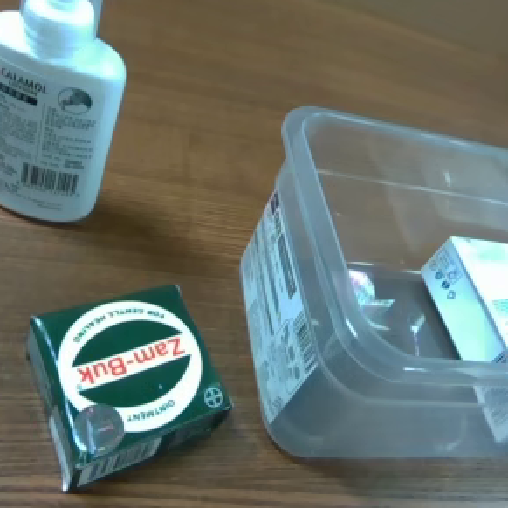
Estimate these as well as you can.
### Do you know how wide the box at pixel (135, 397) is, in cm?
6.4 centimetres

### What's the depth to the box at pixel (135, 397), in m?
0.210 metres

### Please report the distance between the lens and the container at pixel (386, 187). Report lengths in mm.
298 millimetres

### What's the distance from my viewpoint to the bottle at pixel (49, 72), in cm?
22.5 centimetres

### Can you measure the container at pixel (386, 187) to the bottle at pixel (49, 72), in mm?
173 millimetres

